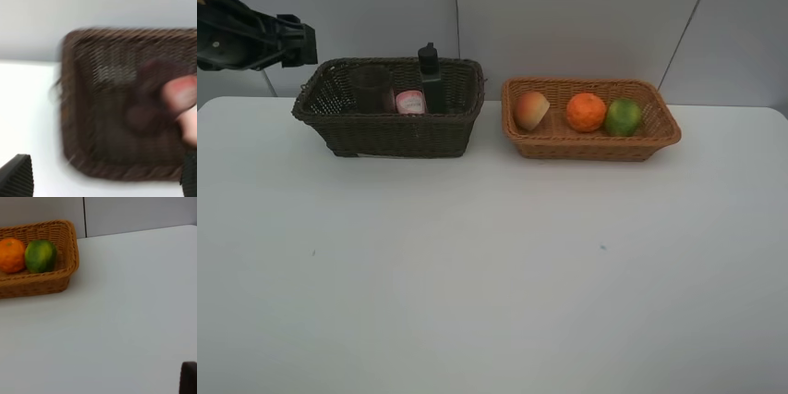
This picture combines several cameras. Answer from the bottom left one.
side-to-side offset of the tan basket at x=4, y=286 from fingertips
[centimeters]
Left by 12.8 cm.

How far in front of the tool tip does the tan basket at x=4, y=286 sit along the approach axis, ignoring sideways offset (centimeters)?
Approximately 38.3 cm.

